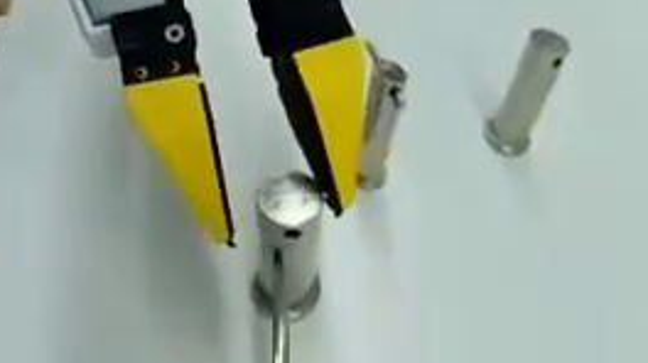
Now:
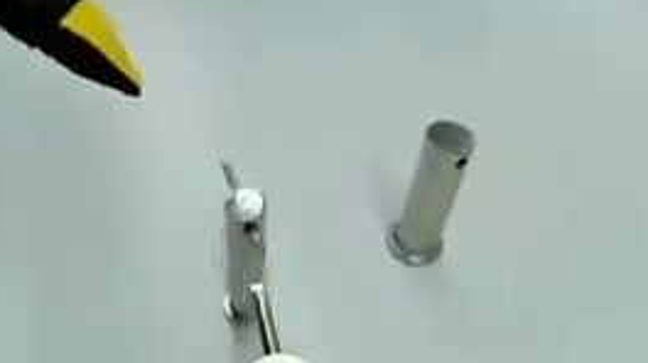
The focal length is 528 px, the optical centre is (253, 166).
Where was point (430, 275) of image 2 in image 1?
[518, 167]
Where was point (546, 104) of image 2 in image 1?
[617, 40]
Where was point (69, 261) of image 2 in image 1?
hidden
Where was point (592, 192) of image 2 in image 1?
out of view
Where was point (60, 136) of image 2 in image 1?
hidden
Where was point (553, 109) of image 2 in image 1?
[624, 45]
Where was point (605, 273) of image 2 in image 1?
out of view
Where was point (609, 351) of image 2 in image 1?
out of view
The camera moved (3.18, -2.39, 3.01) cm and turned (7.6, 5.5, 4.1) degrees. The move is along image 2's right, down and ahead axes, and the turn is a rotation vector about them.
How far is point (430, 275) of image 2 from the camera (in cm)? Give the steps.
Same point in image 1: (518, 167)
Lens distortion: too large to triangulate
Depth by eye ≈ 21.6 cm
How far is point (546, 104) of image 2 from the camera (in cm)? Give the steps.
Same point in image 1: (617, 40)
Lens distortion: too large to triangulate
Depth by eye ≈ 31.0 cm
